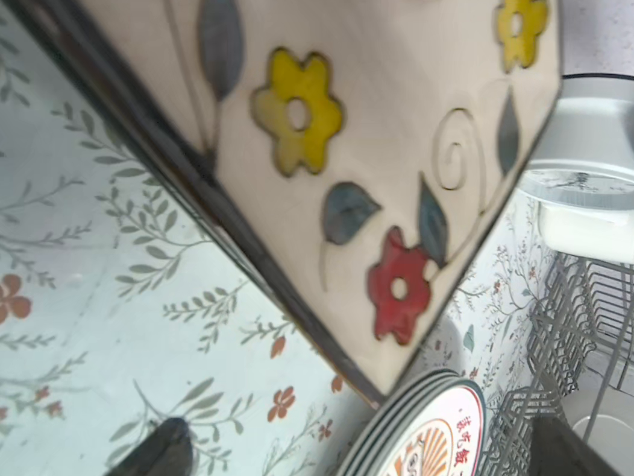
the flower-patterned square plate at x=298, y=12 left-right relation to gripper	Left
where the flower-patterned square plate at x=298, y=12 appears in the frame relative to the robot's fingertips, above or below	Above
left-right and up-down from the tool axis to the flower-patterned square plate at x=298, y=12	Left 1.9 cm; up 8.3 cm
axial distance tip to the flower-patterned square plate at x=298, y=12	5.1 cm
